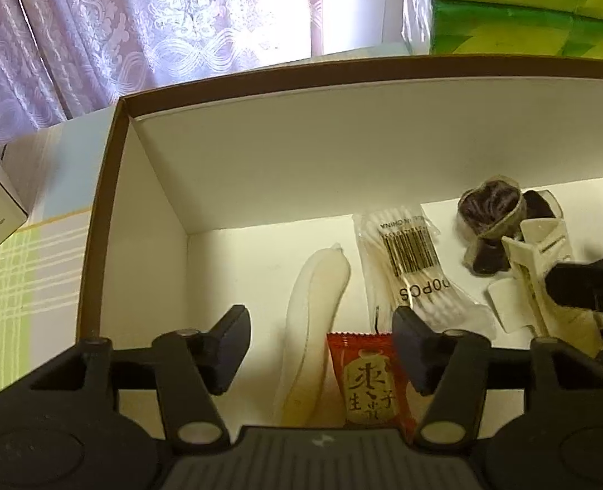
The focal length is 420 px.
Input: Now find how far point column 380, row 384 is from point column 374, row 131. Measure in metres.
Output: around 0.13 metres
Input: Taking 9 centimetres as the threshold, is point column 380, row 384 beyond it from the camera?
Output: yes
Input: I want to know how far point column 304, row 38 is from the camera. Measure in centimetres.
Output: around 118 centimetres
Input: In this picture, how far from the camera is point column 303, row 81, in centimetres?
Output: around 17 centimetres
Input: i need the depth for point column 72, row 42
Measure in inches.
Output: around 37 inches
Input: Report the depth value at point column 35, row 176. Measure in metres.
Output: around 0.30 metres
